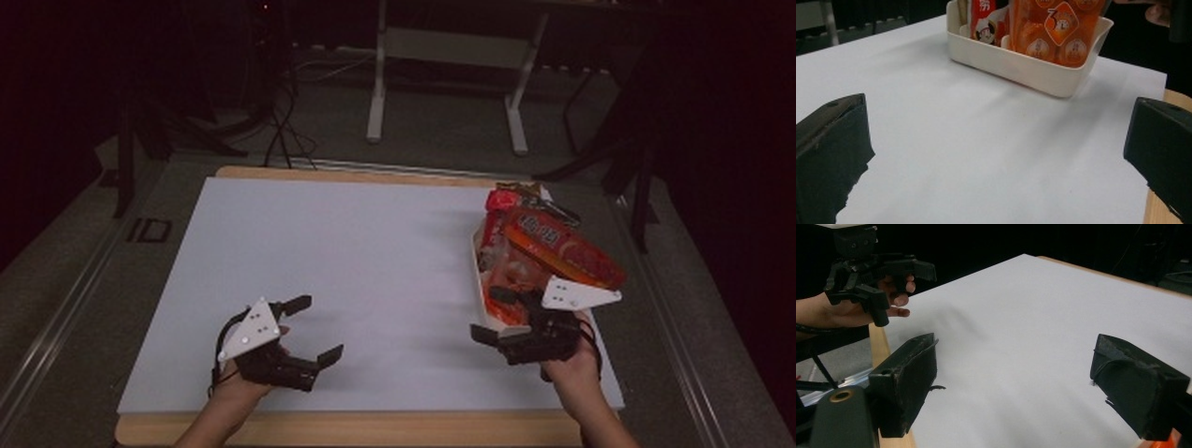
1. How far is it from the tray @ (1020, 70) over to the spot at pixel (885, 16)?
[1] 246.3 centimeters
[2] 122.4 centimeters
1
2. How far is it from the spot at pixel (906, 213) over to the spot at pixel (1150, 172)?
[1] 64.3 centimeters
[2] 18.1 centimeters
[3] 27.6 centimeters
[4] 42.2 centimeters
2
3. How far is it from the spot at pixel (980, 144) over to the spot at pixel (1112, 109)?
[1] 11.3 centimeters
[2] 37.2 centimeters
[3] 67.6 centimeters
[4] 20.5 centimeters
4
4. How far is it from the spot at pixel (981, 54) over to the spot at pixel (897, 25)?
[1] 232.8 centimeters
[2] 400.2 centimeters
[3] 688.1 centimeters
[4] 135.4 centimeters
1
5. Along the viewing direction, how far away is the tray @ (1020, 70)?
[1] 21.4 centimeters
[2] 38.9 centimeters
2
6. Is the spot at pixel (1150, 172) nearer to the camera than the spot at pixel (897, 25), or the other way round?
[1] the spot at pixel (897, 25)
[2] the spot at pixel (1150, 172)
2
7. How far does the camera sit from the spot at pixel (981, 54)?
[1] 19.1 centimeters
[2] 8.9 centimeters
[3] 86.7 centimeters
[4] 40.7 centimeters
4
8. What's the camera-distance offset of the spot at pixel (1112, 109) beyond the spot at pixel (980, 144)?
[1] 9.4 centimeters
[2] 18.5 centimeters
1
